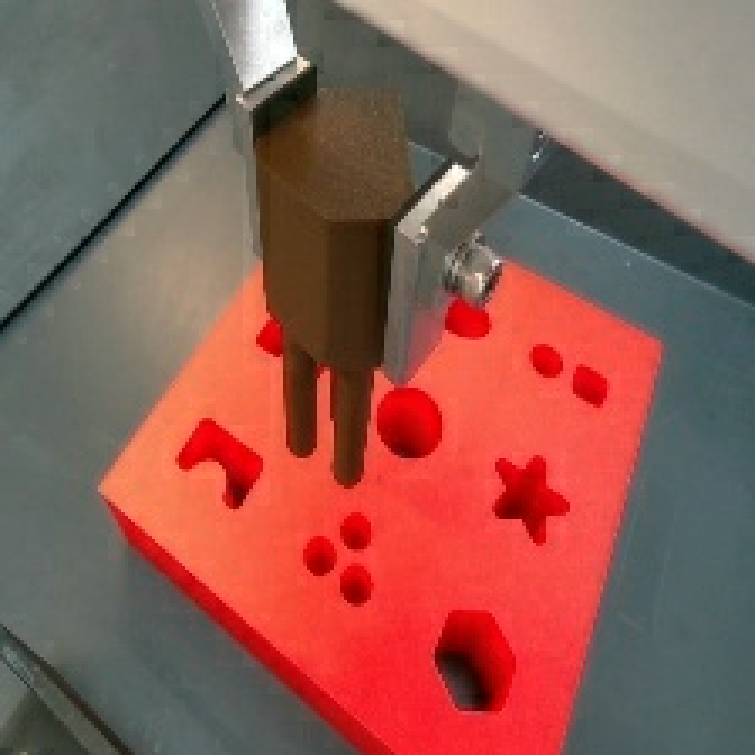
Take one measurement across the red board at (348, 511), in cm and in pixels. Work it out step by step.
Physical span ≈ 24.1 cm
Edges: (121, 453), (604, 578)
Apparent span = √((604 − 121)² + (578 − 453)²) = 499 px
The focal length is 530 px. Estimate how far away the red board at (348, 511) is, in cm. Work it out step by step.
Depth = focal length × physical span ÷ apparent span = 530 × 24.1 ÷ 499 = 25.6 cm
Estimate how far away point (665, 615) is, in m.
0.283
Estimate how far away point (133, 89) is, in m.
0.441
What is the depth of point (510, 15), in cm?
6.9
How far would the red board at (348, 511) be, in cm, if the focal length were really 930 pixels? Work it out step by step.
Depth = focal length × physical span ÷ apparent span = 930 × 24.1 ÷ 499 = 44.9 cm
